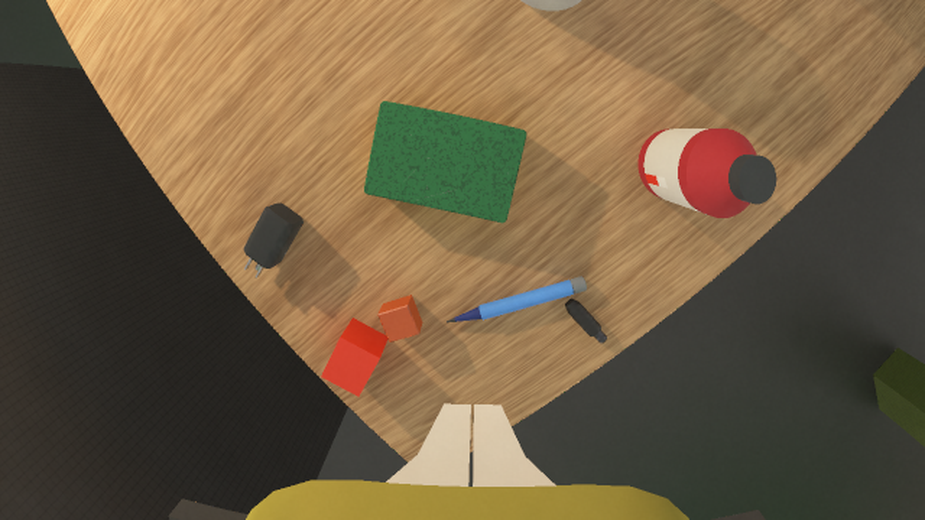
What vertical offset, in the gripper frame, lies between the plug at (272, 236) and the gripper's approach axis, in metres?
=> 0.008 m up
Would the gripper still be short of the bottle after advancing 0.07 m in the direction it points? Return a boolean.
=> true
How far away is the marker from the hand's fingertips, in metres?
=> ~0.277 m
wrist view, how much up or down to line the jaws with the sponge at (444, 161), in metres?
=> 0.065 m up
